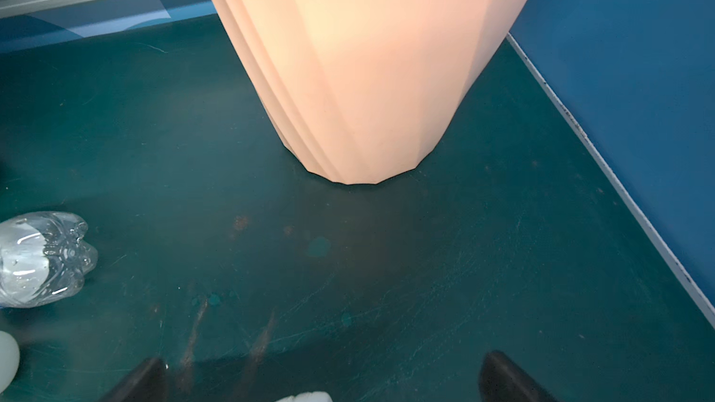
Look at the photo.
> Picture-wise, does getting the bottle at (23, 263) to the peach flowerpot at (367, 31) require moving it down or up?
up
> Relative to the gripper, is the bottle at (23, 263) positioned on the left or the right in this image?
left
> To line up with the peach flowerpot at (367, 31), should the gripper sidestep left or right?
right
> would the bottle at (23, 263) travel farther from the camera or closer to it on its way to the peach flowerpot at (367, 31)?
closer
